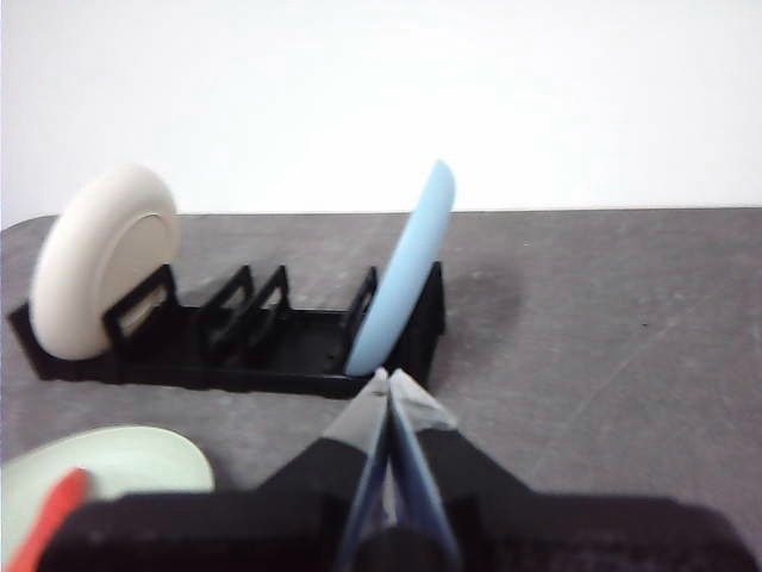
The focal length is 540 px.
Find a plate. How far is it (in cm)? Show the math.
Pixel: (117, 231)
Edge pixels: (39, 342), (158, 179)
Span in pixels = √((158 − 39)² + (342 − 179)²) = 202 px
True span ≈ 17.7 cm
Depth = focal length × true span ÷ span in pixels = 540 × 17.7 ÷ 202 = 47.3 cm
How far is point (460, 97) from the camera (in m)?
0.736
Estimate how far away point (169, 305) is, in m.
0.594
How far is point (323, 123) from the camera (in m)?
0.796
